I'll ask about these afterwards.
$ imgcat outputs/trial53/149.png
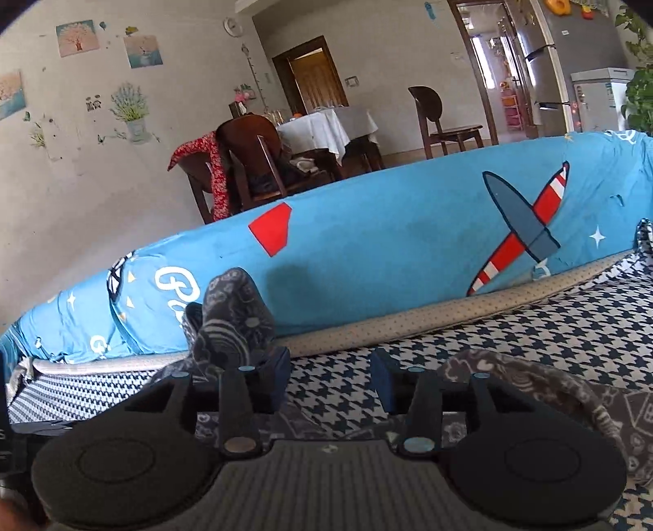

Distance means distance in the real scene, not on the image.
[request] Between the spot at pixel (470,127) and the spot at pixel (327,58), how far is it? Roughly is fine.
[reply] 2.4 metres
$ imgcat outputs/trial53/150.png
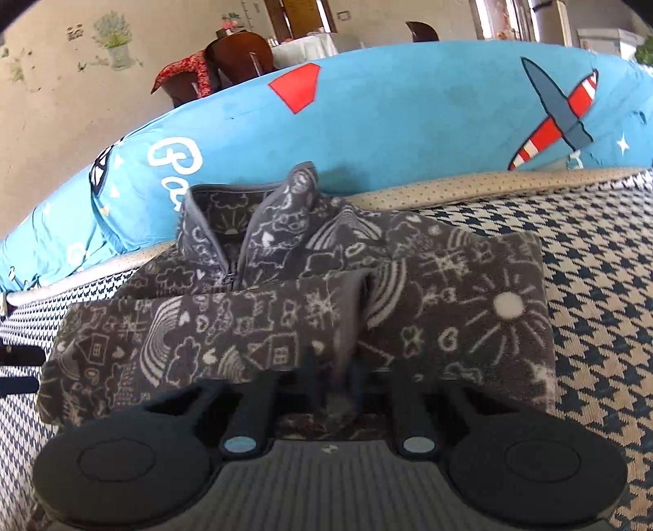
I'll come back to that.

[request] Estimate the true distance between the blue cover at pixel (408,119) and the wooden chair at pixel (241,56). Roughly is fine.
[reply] 1.2 metres
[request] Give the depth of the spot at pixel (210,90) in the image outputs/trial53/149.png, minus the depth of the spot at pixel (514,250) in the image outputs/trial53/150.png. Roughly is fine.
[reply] 1.8 metres
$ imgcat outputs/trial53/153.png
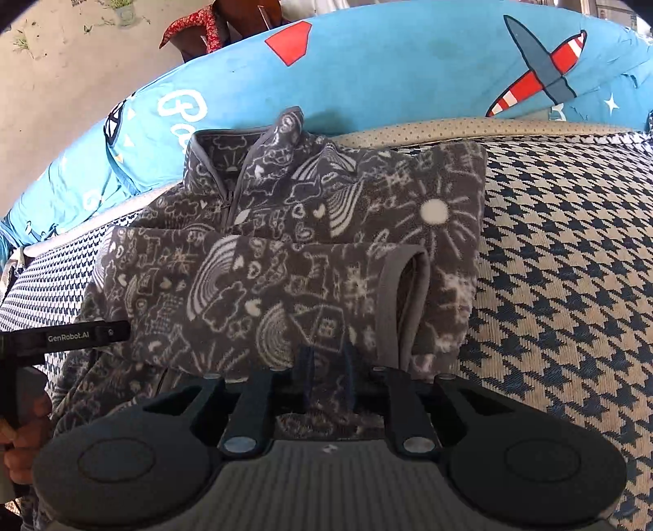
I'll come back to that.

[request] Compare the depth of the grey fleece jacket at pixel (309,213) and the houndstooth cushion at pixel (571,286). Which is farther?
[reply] the grey fleece jacket
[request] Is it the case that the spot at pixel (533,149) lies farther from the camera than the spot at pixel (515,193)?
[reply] yes
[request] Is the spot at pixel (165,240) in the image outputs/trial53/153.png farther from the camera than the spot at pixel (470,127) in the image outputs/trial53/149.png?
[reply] no
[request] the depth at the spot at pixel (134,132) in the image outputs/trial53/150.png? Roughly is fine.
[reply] 0.3 metres
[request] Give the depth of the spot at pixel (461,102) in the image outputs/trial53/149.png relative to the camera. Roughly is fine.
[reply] 2.9 metres
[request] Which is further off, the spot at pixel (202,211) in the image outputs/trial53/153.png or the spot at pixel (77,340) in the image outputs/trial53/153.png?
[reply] the spot at pixel (202,211) in the image outputs/trial53/153.png
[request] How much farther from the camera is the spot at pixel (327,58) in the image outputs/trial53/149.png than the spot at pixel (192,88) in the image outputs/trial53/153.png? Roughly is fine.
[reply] 2.9 metres
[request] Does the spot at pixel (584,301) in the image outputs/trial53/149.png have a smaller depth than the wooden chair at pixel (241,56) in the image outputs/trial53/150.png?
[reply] yes
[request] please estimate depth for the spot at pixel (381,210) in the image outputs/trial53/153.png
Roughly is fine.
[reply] 0.2 metres
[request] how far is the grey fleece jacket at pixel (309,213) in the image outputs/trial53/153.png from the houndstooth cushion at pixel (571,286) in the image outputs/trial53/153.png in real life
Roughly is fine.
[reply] 0.2 metres
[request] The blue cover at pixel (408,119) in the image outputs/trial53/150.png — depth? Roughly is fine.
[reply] 0.3 metres
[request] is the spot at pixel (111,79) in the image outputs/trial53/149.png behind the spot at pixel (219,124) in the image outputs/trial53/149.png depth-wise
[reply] no
